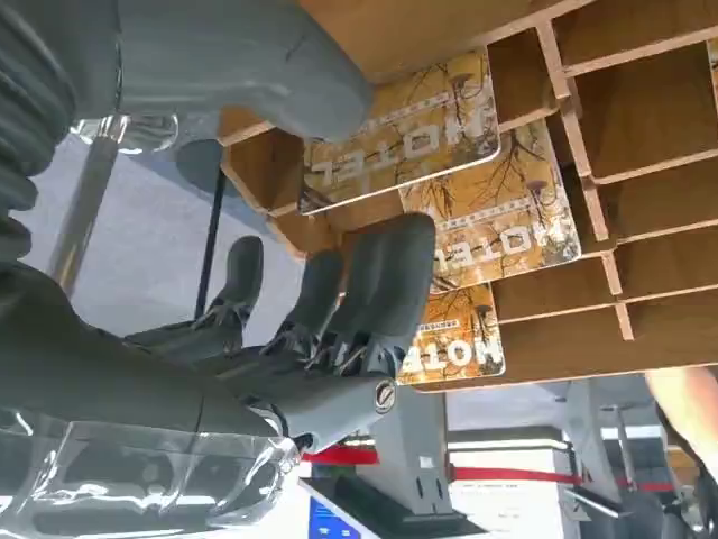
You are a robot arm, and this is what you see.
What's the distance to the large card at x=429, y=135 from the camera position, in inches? about 4.5 inches
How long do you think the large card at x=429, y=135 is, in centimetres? about 5.0 centimetres
